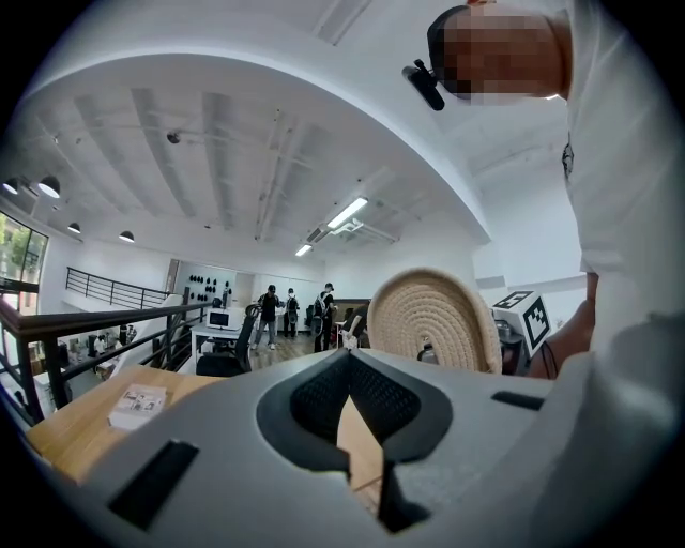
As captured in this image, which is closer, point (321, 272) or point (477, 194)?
point (477, 194)

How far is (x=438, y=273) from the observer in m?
0.155

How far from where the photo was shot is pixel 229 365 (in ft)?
4.525

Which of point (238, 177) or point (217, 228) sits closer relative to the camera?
point (238, 177)

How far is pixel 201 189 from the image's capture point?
3005 millimetres

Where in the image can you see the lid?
[436,318]

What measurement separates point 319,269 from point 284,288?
1596mm

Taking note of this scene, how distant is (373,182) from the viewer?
8.254 feet

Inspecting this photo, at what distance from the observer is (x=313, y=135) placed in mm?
1892

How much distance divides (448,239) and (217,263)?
690.2 cm

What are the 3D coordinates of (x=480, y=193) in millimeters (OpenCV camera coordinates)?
(2116, -1205, 1956)

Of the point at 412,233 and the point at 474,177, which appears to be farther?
the point at 412,233

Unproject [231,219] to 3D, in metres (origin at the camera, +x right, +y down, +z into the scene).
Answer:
(-3.636, -1.613, 4.471)

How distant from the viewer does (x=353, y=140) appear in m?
0.805

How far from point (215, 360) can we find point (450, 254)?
139.75 inches

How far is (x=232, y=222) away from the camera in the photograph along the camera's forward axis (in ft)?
15.104

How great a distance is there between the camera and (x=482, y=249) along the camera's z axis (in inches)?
78.49

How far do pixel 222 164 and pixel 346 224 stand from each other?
2758 millimetres
